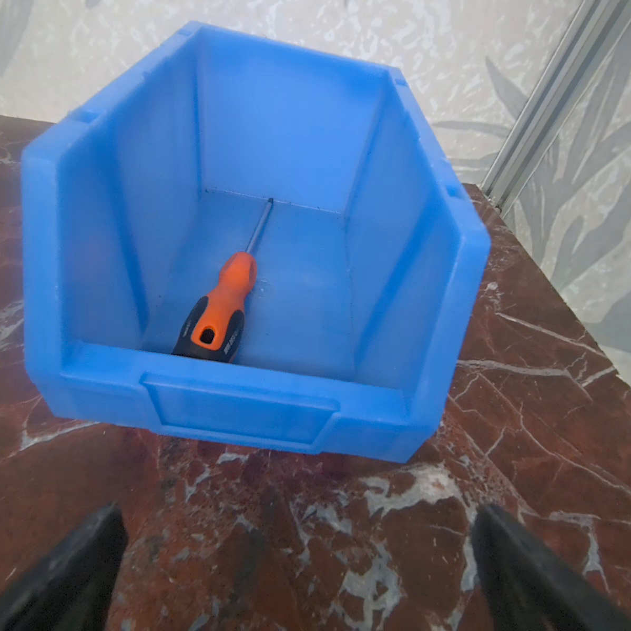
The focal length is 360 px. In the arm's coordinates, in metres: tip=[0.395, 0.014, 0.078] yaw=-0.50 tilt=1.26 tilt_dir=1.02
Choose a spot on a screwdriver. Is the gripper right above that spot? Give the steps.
Screwdriver: pixel (214, 323)
Where the gripper would land: (265, 581)
Error right in the picture ~ -0.034 m
Error up in the picture ~ 0.093 m
Picture right, in the arm's axes = (cos(yaw), sin(yaw)) = (cos(-0.50), sin(-0.50)) = (0.878, -0.479)
Picture up, in the arm's axes = (-sin(yaw), cos(yaw)) = (0.479, 0.878)
Move = error right * picture right + error up * picture up = -0.034 * (0.878, -0.479) + 0.093 * (0.479, 0.878) = (0.015, 0.098) m
Target = tip + move = (0.395, 0.014) + (0.015, 0.098) = (0.410, 0.112) m
Distance to move = sqrt(0.015**2 + 0.098**2) = 0.099 m
Lined up (within 0.02 m)? 0.099 >= 0.02, so no
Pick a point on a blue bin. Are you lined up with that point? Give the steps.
Blue bin: pixel (239, 119)
Where the gripper would land: (265, 581)
Error right in the picture ~ -0.041 m
Error up in the picture ~ 0.265 m
Picture right, in the arm's axes = (cos(yaw), sin(yaw)) = (cos(-0.50), sin(-0.50)) = (0.878, -0.479)
Picture up, in the arm's axes = (-sin(yaw), cos(yaw)) = (0.479, 0.878)
Move = error right * picture right + error up * picture up = -0.041 * (0.878, -0.479) + 0.265 * (0.479, 0.878) = (0.091, 0.252) m
Target = tip + move = (0.395, 0.014) + (0.091, 0.252) = (0.486, 0.266) m
Distance to move = sqrt(0.091**2 + 0.252**2) = 0.268 m
Lined up (within 0.02 m)? 0.268 >= 0.02, so no
